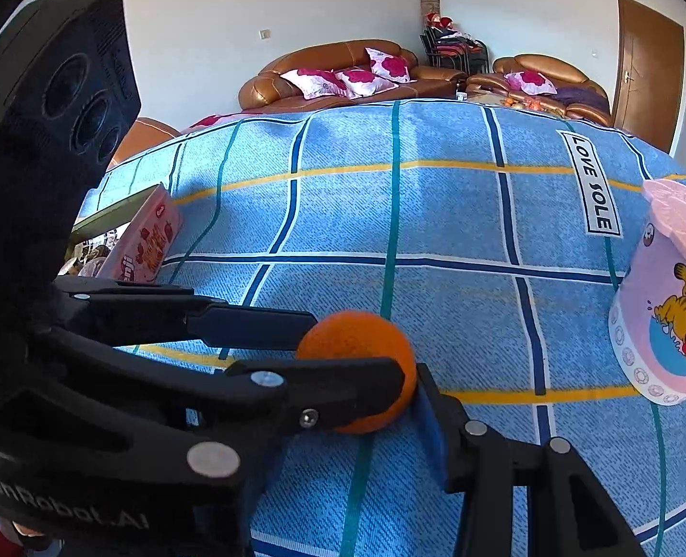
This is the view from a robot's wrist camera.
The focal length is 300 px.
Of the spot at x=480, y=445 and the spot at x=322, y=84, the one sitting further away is the spot at x=322, y=84.
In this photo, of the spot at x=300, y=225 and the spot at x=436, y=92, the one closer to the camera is the spot at x=300, y=225.
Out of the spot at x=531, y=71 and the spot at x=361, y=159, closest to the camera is the spot at x=361, y=159.
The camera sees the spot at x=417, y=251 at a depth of 17.4 cm.
